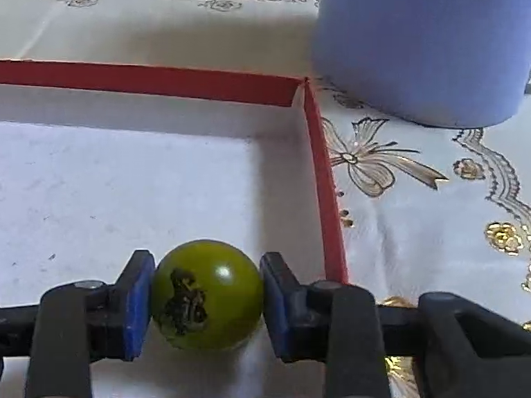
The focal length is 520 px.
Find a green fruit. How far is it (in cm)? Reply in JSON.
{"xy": [208, 289], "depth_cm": 12.0}
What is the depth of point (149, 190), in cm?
22.1
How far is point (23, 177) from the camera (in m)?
0.225
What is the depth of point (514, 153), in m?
0.252
